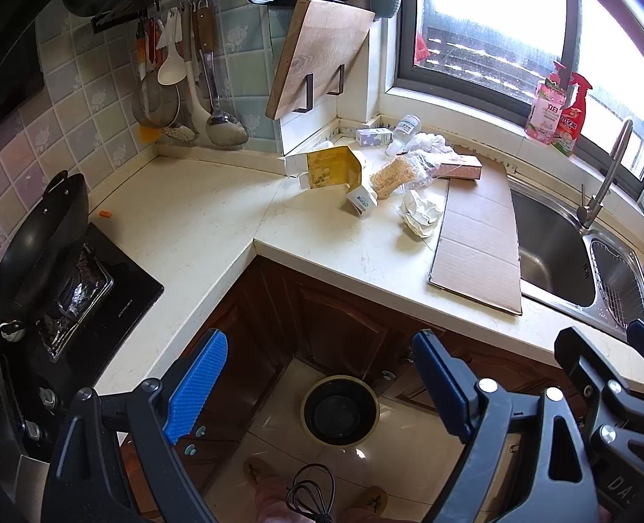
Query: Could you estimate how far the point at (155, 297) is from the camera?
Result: I'd estimate 0.347 meters.
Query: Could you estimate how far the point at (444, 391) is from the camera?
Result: I'd estimate 0.078 meters.
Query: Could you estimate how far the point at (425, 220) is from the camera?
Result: I'd estimate 0.424 meters.
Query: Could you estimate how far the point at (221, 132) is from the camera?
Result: I'd estimate 0.510 meters.
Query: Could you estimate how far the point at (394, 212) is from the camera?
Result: I'd estimate 0.471 meters.
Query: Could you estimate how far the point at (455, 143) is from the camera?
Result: I'd estimate 0.646 meters.
